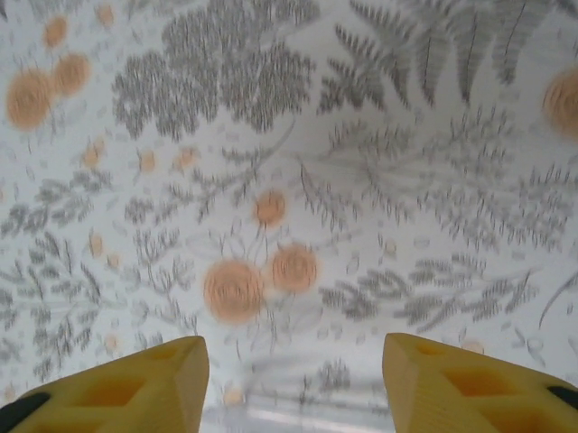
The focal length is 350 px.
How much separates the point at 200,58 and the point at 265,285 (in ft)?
0.51

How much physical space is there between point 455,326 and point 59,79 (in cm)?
31.6

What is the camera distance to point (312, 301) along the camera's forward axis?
20.5 centimetres

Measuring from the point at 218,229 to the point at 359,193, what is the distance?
0.09m

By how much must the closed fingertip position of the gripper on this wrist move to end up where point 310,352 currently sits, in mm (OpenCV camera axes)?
(10, 43, 110)

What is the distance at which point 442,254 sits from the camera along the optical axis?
18.9 centimetres

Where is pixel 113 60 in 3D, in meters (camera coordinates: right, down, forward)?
(-0.128, -0.111, 0.250)

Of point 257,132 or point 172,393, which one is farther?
point 257,132

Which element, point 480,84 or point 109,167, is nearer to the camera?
point 480,84

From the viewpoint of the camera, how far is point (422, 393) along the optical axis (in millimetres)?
68

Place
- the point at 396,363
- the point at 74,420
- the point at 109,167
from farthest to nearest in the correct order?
the point at 109,167, the point at 396,363, the point at 74,420

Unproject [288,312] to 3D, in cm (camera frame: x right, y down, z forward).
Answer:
(-0.2, 5.7, 20.8)

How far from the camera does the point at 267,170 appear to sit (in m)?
0.22

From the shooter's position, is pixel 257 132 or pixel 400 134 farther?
pixel 257 132

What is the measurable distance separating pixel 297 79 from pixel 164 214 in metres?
0.12

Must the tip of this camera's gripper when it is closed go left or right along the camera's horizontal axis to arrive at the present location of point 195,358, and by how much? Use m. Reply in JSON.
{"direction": "left", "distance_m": 0.024}

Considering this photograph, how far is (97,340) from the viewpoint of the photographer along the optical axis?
0.786 feet

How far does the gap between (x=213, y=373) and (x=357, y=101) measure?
0.19 meters

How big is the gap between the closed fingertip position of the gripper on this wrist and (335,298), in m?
0.11

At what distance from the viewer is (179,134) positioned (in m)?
0.23

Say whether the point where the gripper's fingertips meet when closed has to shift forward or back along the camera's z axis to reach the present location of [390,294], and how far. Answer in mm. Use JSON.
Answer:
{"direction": "forward", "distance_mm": 101}

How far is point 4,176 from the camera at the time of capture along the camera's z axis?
26.9 cm

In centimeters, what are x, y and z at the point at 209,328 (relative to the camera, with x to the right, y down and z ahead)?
(-5.1, 7.0, 22.0)

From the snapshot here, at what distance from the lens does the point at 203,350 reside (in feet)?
0.30

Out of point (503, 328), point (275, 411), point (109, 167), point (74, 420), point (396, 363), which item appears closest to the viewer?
point (74, 420)

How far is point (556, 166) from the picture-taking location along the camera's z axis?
178mm

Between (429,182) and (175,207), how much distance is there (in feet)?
0.51
